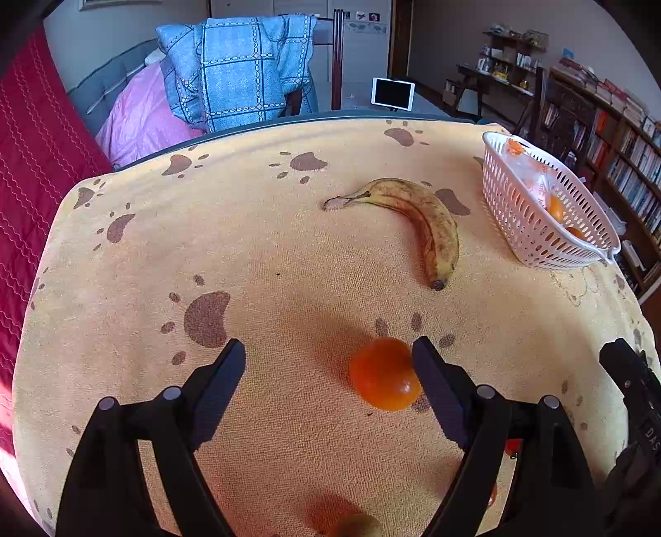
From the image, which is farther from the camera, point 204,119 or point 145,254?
point 204,119

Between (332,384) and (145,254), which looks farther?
(145,254)

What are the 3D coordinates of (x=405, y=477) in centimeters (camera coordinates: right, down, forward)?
(4.5, 11.9, 10.7)

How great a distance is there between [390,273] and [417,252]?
3.4cm

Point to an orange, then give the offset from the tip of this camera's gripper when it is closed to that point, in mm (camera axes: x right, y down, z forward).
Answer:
(384, 374), offset (28, 16, -13)

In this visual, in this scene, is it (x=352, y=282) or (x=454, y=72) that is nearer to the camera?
(x=352, y=282)

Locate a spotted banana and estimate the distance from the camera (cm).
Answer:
(417, 219), 20.1 cm

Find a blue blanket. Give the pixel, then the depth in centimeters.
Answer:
[244, 70], 40.0 centimeters

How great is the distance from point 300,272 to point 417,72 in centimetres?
494.4

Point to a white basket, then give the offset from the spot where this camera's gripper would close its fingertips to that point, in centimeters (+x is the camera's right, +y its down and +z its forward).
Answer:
(537, 231), offset (16.3, -6.7, 1.6)

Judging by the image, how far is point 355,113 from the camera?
356mm

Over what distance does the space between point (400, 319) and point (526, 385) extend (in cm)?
11.7

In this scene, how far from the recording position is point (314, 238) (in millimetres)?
206

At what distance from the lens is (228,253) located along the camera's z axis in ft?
0.64

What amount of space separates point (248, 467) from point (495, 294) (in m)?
0.22

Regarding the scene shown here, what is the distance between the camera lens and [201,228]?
0.21 meters

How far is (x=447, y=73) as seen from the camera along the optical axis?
2480 millimetres

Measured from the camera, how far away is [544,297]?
0.17m

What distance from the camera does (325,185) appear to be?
0.803 ft

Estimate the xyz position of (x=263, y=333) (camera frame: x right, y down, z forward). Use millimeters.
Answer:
(-42, 40, 159)

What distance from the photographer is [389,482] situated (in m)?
0.11
